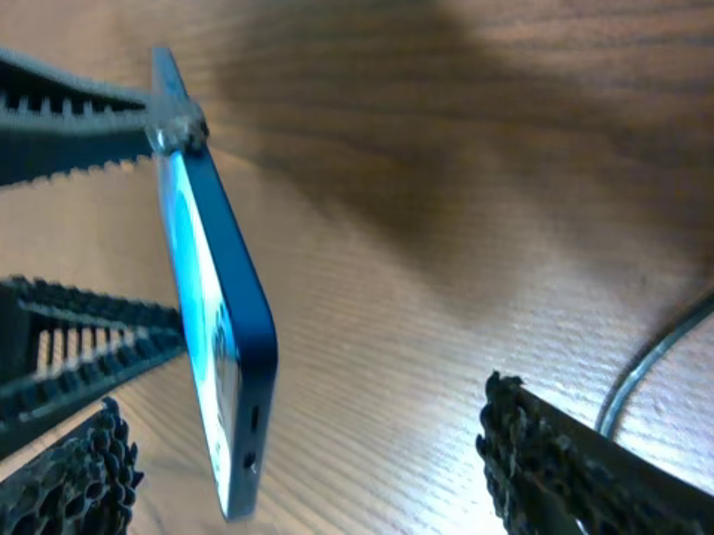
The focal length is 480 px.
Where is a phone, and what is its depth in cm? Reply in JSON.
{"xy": [226, 312], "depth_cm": 8.4}
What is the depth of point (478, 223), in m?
0.183
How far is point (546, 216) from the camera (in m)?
0.167
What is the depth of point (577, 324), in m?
0.159
